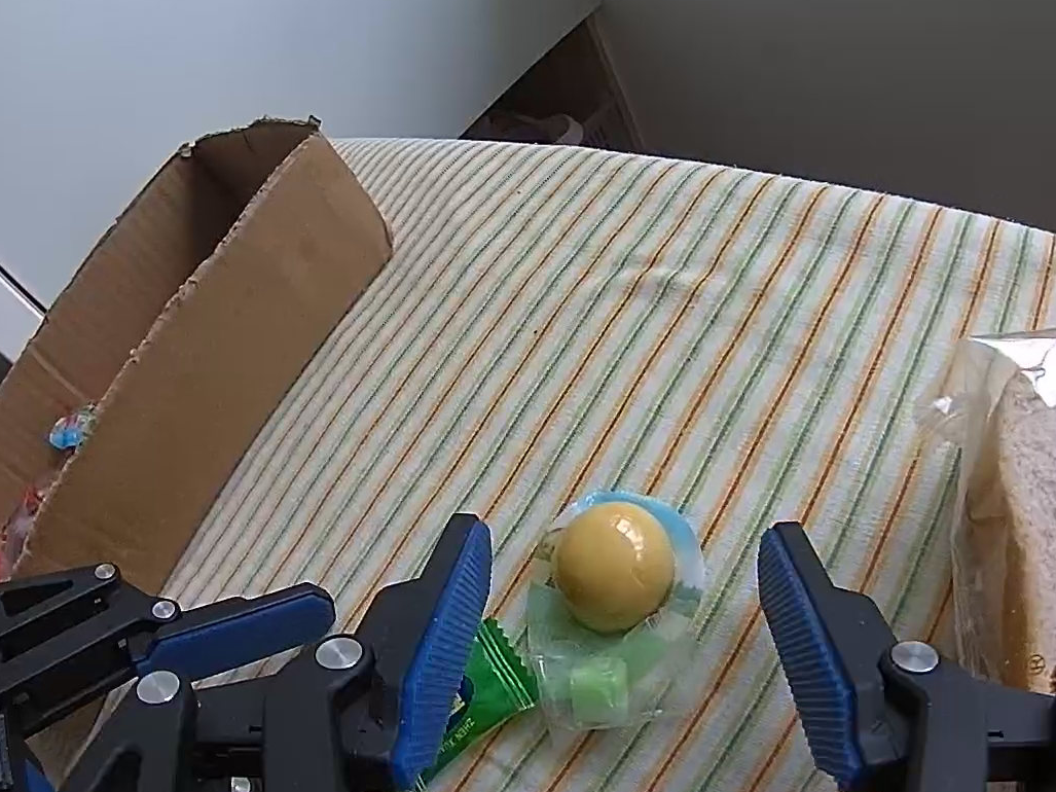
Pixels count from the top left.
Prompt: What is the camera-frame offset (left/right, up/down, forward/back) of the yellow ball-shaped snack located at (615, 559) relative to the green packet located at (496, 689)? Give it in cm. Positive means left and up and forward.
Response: (-2.7, 3.3, -0.1)

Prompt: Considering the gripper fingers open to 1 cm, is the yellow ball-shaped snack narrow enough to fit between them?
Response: no

